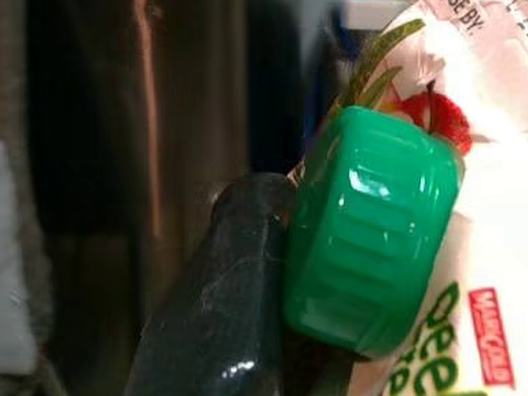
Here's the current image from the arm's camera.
Query: Width across the green screw cap @ [369, 230], please. Tell me briefly.
Result: Looks like 0.018 m.
Query: The green screw cap @ [369, 230], length end to end? Tell me briefly.
Result: Approximately 0.028 m.
